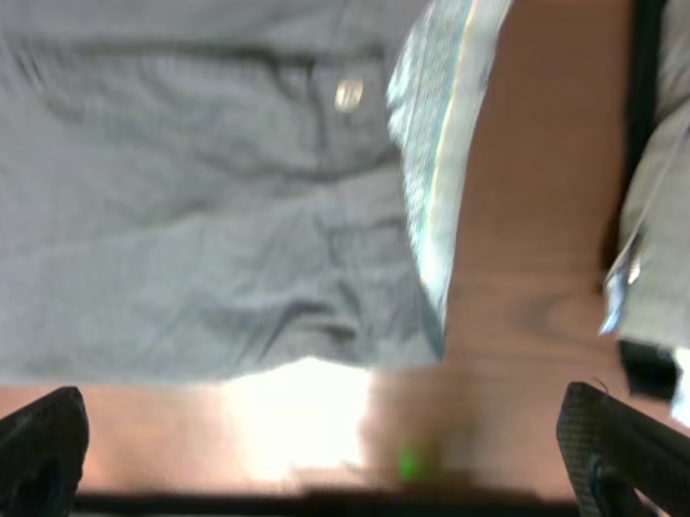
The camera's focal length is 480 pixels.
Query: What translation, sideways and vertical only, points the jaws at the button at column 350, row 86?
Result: Move the gripper 17 millimetres to the right and 41 millimetres up.
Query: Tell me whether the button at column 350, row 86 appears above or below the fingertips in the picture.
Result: In the picture, the button at column 350, row 86 is above the fingertips.
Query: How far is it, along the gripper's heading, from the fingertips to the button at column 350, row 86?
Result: Looks like 221 millimetres.
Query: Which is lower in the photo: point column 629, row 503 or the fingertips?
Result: Point column 629, row 503 is lower in the photo.
